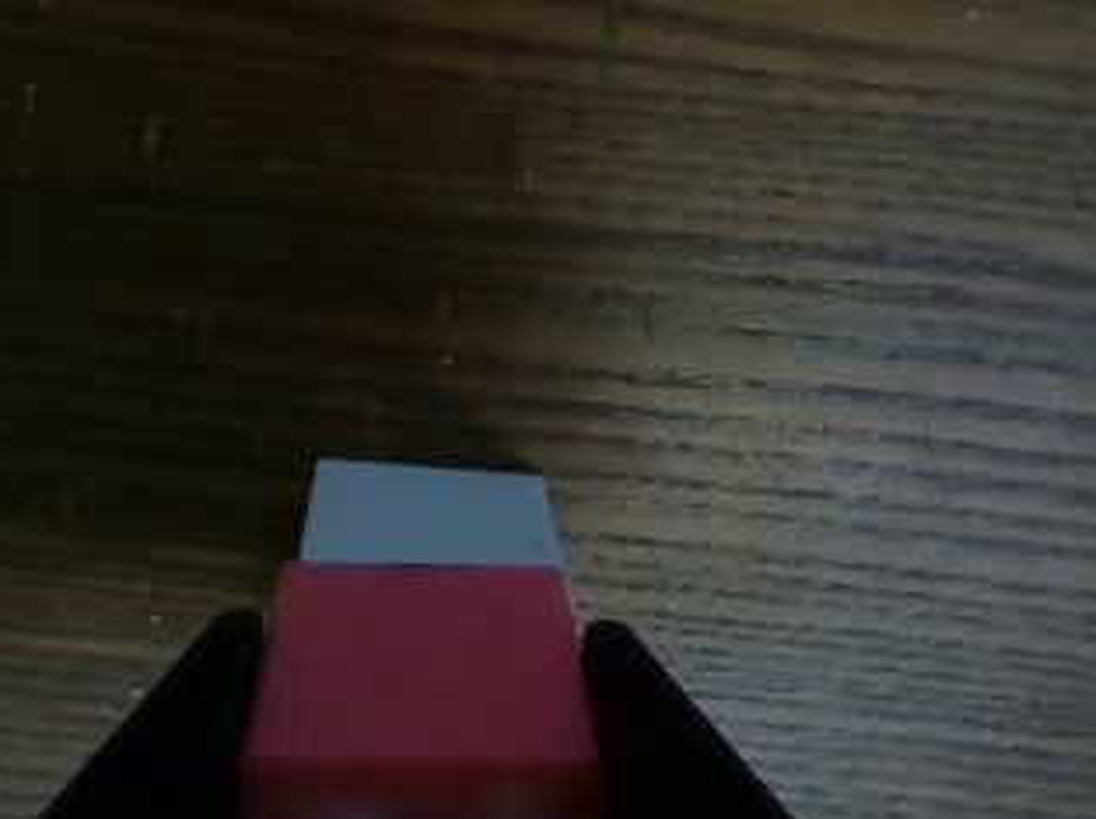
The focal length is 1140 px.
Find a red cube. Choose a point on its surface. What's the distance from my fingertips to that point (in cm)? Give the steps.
Where the fingertips would meet: pixel (411, 687), depth ≈ 9.7 cm
Red cube: pixel (418, 743), depth ≈ 7.7 cm
Forward = object depth − fingertip depth = 7.7 − 9.7 = -2.0 cm
Right of the fingertips ≈ 0.0 cm
Down from the fingertips ≈ -0.4 cm
Total distance = √(forward² + right² + down²) = √((-2.0)² + 0.0² + (-0.4)²) = 2.0 cm
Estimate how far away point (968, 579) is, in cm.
13.2
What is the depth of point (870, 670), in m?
0.135
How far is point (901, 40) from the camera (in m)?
0.118
